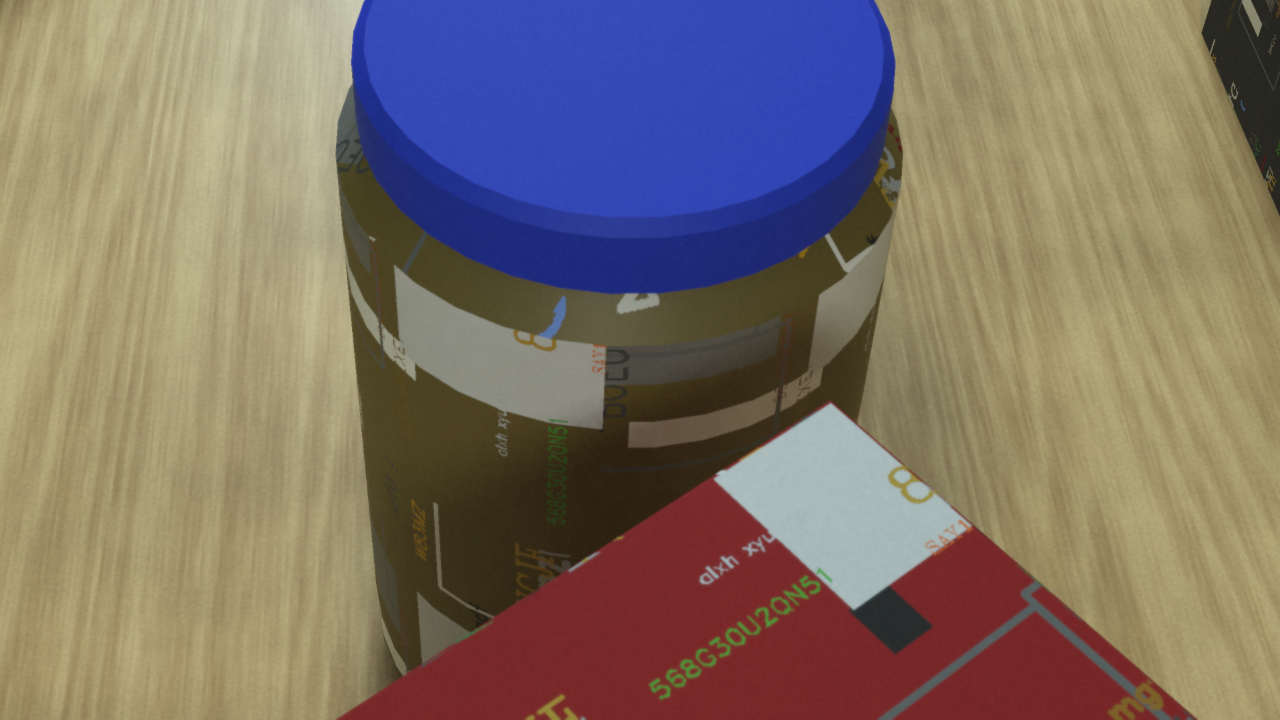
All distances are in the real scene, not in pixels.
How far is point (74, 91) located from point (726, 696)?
0.36 m

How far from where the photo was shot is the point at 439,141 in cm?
29.0

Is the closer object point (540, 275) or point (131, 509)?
point (540, 275)

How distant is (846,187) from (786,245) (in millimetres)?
13

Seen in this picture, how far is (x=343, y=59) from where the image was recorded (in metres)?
0.53

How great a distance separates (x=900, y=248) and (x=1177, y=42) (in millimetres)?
113

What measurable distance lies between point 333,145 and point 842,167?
0.24 m

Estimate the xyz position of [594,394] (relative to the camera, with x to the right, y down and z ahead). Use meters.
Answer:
(-0.007, 0.005, 0.301)

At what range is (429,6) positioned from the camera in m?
0.31

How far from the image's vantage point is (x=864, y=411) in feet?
1.49

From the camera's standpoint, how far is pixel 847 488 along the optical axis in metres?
0.22

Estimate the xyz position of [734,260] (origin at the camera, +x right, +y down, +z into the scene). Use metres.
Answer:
(0.013, -0.014, 0.290)

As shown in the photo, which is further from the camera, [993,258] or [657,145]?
[993,258]

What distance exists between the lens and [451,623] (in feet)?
1.18

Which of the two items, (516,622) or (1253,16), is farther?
(1253,16)

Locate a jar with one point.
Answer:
(596, 268)

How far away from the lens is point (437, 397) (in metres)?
0.32

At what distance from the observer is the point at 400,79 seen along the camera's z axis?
0.30m
